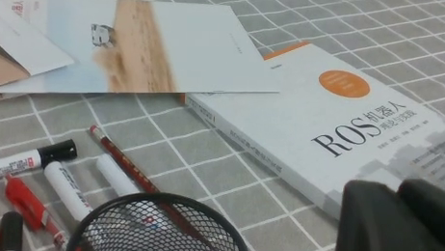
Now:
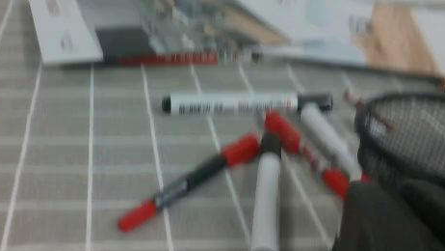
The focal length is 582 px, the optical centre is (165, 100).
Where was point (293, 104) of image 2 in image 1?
[35, 161]
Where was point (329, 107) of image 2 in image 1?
[74, 154]
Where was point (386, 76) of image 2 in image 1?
[131, 98]
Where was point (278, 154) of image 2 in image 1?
[17, 246]
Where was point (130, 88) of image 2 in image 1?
out of view
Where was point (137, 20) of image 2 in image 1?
out of view
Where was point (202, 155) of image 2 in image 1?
out of view
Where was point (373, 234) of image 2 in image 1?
on the gripper
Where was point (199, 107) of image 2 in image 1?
out of view
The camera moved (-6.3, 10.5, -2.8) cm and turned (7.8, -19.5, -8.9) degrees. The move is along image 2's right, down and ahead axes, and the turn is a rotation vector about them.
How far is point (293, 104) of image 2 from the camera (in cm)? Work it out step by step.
Match in image 1: (35, 161)
Lens distortion: small
Corrected for the turn = (35, 161) rotated by (-7.8, 19.5, 8.9) degrees = (220, 236)
Parallax in y = 236 - 104 = 132 px
Pixels from centre = 236 - 100 = 136 px
Depth = (focal length × move down - pixels from centre × move ahead) / parallax = (582 × 10.5 - 136 × (-2.8)) / 132 = (6111 - (-380.8)) / 132 = 6491.8 / 132 = 49.2 cm
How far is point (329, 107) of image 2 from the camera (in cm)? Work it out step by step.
Match in image 1: (74, 154)
Lens distortion: small
Corrected for the turn = (74, 154) rotated by (-7.8, 19.5, 8.9) degrees = (260, 237)
Parallax in y = 237 - 107 = 130 px
Pixels from centre = 237 - 100 = 137 px
Depth = (focal length × move down - pixels from centre × move ahead) / parallax = (582 × 10.5 - 137 × (-2.8)) / 130 = (6111 - (-383.6)) / 130 = 6494.6 / 130 = 50.0 cm
